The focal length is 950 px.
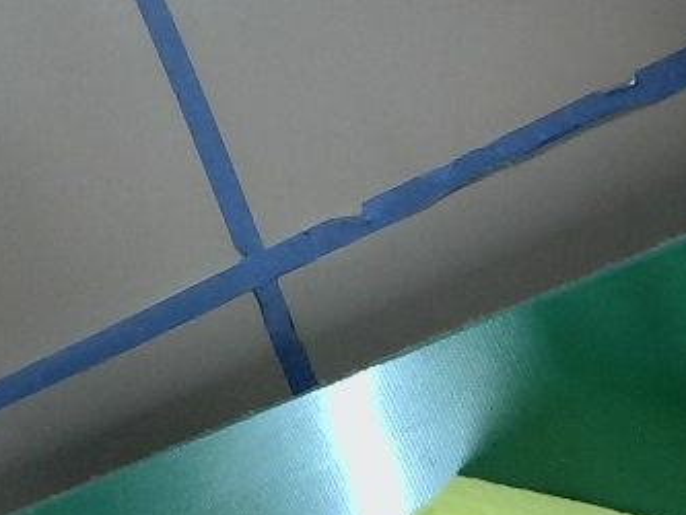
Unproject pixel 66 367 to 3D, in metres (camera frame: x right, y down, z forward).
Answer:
(-0.098, 0.039, 0.350)

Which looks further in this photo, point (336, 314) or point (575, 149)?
point (336, 314)

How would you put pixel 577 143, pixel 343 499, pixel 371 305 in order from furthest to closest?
pixel 371 305, pixel 577 143, pixel 343 499

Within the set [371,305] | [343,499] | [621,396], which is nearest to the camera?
[621,396]

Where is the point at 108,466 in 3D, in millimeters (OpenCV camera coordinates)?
(-82, 74, 345)

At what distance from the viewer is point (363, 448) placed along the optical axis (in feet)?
0.74

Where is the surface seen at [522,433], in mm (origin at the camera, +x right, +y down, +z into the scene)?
(39, 39, 208)

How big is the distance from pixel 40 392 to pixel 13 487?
0.129ft

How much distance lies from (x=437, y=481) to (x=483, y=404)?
22 mm

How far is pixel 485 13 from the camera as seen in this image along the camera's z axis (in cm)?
27.4

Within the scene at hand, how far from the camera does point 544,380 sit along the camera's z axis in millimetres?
205

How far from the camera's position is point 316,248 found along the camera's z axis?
30.3 centimetres

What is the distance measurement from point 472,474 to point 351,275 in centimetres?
9.9

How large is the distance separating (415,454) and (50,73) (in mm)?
204

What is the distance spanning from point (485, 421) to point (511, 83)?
0.353 ft

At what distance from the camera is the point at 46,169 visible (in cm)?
34.8

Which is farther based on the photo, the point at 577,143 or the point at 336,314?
the point at 336,314

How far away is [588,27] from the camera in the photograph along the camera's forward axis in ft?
0.86

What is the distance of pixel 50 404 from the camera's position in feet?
1.16

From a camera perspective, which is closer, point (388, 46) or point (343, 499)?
point (343, 499)

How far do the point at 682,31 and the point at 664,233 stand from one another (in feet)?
0.18

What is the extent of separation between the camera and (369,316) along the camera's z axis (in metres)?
0.30

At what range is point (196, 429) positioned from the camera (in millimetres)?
328
